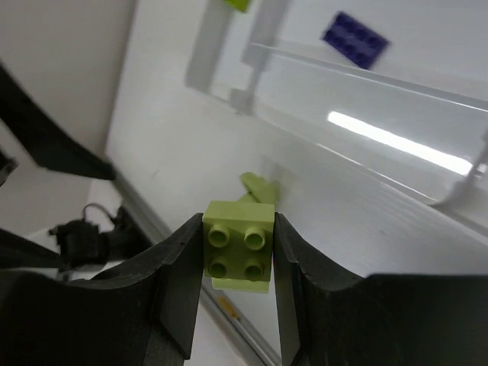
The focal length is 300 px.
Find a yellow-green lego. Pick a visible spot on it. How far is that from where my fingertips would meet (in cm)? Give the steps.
Where the fingertips would meet: pixel (238, 219), depth ≈ 14.9 cm
Yellow-green lego: pixel (238, 228), depth ≈ 13.1 cm
Forward = object depth - fingertip depth = 13.1 - 14.9 = -1.8 cm
Right of the fingertips ≈ 0.0 cm
Down from the fingertips ≈ 0.2 cm
Straight-line distance = √(forward² + right² + down²) = √((-1.8)² + 0.0² + 0.2²) = 1.8 cm
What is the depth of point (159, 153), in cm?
56.4
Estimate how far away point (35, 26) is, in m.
0.583
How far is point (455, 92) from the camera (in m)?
0.234
